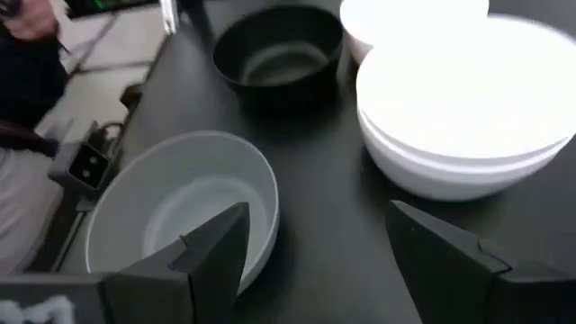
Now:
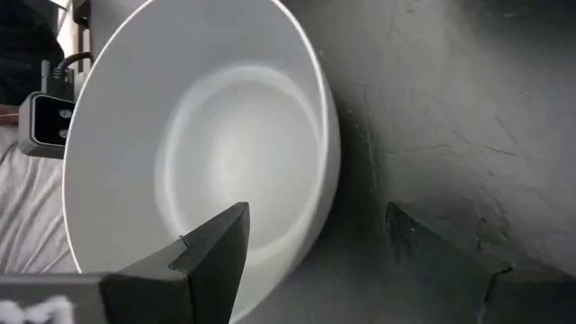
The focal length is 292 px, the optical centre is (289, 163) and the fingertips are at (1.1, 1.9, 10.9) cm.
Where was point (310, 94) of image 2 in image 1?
[266, 201]
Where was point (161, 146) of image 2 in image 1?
[156, 211]
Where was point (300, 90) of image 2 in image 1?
[260, 198]
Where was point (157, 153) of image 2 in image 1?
[151, 215]
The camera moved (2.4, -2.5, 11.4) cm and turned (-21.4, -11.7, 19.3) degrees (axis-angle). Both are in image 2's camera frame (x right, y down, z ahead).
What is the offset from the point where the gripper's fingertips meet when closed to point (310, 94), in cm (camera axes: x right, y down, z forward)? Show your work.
In image 1: (266, 201)
Lens distortion: small, but the point shifts too little to triangulate reliably
Depth: about 15.5 cm
Right of the camera = (x - centre x) * depth / focal length = (310 - 289) * 15.5 / 292 = 1.1 cm
Down from the camera = (y - centre y) * depth / focal length = (94 - 163) * 15.5 / 292 = -3.7 cm
From the fingertips = (right, down, depth) - fingertips = (1.1, -3.7, 15.5) - (1.1, 1.9, 10.9) = (0.0, -5.6, 4.6) cm
Would the fingertips close on that exact spot? no
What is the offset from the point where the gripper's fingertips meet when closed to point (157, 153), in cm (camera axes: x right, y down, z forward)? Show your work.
In image 1: (151, 215)
Lens distortion: small
With the camera's turn undone = (151, 215) rotated by (21.4, 11.7, -19.3) degrees = (225, 136)
Shift in x = 225 - 157 = 68 px
Pixels from centre = 225 - 289 = -64 px
Depth = (focal length * move right - pixels from centre * move ahead) / shift = (292 * 2.4 - (-64) * 11.4) / 68 = (700.8 - (-729.6)) / 68 = 1430.4 / 68 = 21.0 cm
Right of the camera = (x - centre x) * depth / focal length = (157 - 289) * 21.0 / 292 = -9.5 cm
Down from the camera = (y - centre y) * depth / focal length = (153 - 163) * 21.0 / 292 = -0.7 cm
From the fingertips = (right, down, depth) - fingertips = (-9.5, -0.7, 21.0) - (1.1, 1.9, 10.9) = (-10.6, -2.6, 10.1) cm
Would the fingertips close on that exact spot? no
